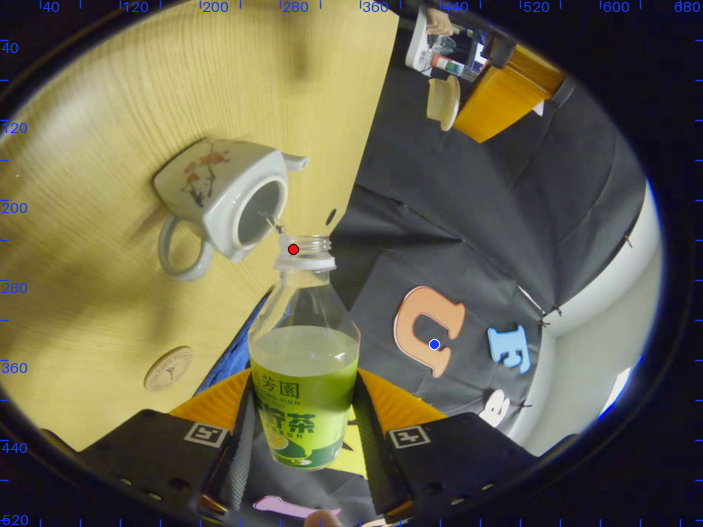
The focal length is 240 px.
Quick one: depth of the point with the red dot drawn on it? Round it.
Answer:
4 in
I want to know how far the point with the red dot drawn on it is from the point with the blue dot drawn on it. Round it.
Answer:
33 in
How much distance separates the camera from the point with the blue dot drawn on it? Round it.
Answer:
31 in
